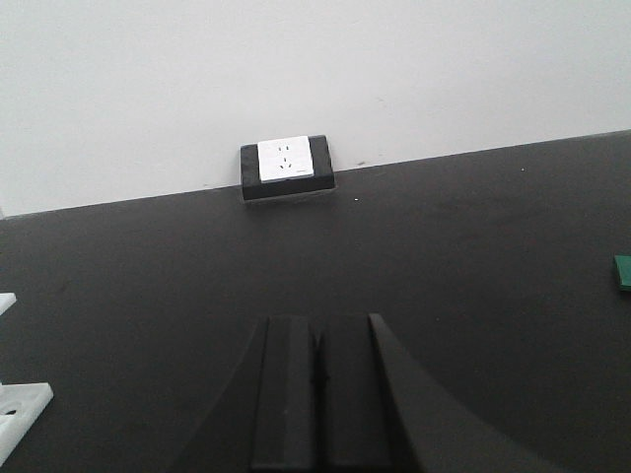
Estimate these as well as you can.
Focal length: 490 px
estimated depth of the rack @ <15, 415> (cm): 35.6
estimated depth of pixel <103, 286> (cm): 54.4
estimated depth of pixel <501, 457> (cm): 6.6
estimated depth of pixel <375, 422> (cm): 8.2
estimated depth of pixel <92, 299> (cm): 52.2
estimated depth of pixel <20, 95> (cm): 77.4
